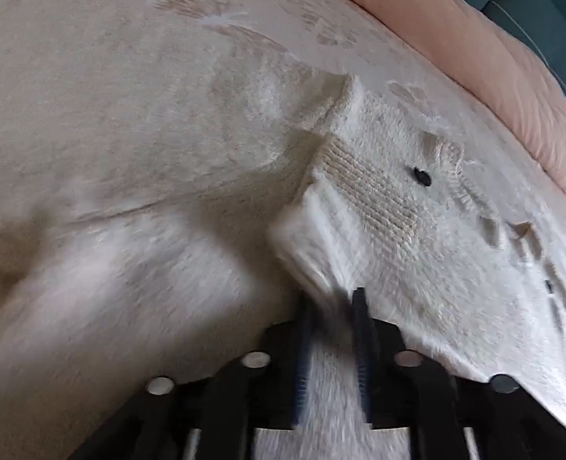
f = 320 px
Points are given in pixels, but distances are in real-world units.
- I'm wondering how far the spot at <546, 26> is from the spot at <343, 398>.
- 190.2 centimeters
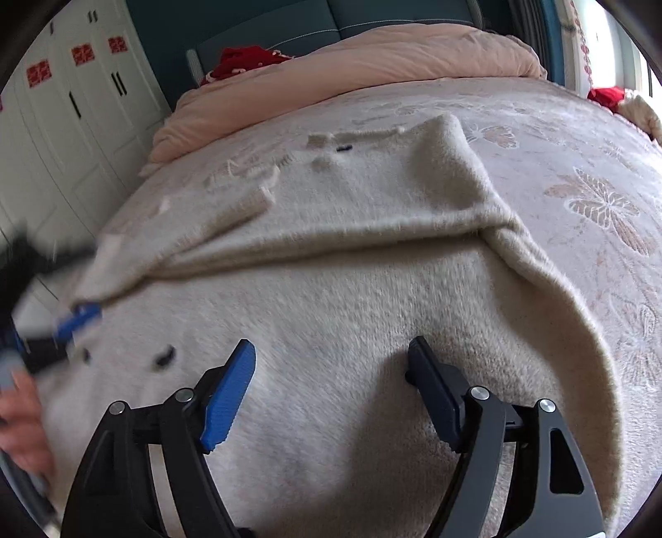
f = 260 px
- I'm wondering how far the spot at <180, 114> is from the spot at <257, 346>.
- 106.7 centimeters
